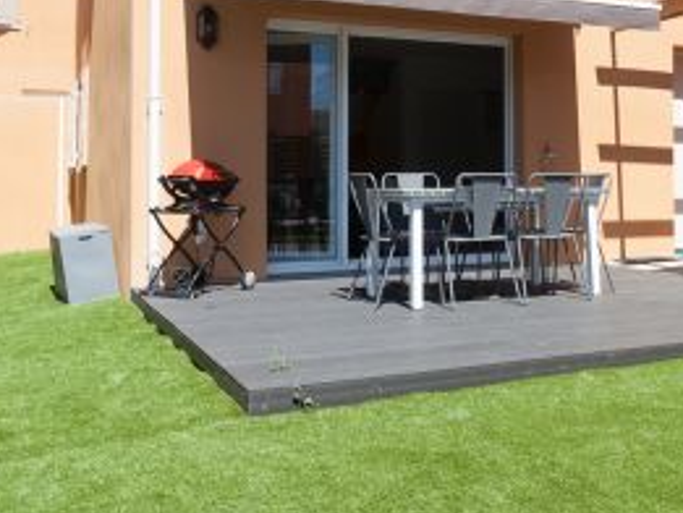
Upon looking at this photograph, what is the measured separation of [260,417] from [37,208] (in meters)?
15.5

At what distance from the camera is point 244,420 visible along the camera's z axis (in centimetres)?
618

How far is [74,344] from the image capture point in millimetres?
9189

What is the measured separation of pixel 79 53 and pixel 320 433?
14.6m

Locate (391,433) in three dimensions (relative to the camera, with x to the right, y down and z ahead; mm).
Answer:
(324, 1048, 5760)

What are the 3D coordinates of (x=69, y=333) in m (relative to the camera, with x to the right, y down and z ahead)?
(-2.63, 0.71, 9.68)

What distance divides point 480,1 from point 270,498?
714 centimetres

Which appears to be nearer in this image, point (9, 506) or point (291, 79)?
point (9, 506)

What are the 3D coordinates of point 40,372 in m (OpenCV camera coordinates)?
(-2.42, 0.91, 8.13)

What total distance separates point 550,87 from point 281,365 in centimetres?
751

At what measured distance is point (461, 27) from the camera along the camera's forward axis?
12305 millimetres

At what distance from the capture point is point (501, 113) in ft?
42.8

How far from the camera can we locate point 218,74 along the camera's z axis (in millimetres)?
11195

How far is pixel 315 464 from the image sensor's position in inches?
210

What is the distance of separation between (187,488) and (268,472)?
424mm

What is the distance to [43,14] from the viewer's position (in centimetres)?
2277

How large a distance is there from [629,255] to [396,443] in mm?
8804

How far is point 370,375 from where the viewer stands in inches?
255

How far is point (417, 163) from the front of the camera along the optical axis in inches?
517
